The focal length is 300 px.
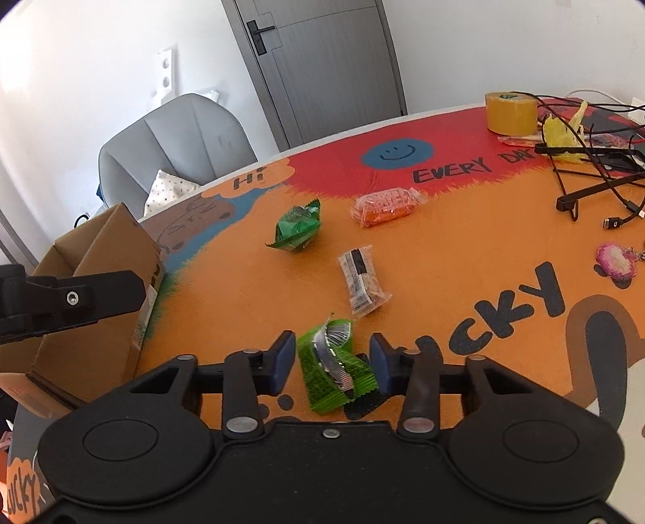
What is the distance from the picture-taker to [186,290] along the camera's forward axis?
28.2 centimetres

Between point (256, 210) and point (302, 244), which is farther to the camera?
point (256, 210)

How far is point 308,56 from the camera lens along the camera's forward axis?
144.5cm

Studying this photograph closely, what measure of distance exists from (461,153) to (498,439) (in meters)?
0.35

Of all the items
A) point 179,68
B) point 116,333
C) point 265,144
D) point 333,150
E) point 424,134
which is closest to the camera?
point 116,333

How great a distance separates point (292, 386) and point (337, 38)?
6.087 ft

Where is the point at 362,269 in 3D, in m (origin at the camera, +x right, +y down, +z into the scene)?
(0.021, 0.002, 0.201)

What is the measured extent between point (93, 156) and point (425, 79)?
2.16 meters

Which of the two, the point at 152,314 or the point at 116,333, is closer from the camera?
the point at 116,333

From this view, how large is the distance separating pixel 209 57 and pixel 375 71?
100.3cm

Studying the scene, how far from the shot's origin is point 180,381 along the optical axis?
72mm

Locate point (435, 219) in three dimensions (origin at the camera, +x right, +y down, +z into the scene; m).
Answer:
(0.093, -0.042, 0.256)

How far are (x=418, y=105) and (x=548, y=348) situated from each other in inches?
68.32

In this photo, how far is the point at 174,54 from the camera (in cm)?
125.1

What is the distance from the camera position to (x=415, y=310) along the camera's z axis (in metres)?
0.20

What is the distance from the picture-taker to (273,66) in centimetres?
144.7

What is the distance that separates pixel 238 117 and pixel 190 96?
3.106ft

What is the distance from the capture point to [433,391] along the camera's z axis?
2.77 inches

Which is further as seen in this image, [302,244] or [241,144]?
[241,144]

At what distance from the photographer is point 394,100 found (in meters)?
1.71

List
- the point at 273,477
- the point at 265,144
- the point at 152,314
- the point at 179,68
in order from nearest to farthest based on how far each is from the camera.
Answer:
the point at 273,477 < the point at 152,314 < the point at 179,68 < the point at 265,144

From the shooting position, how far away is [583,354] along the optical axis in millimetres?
133

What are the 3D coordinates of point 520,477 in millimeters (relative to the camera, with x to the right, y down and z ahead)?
(34, 38, 36)
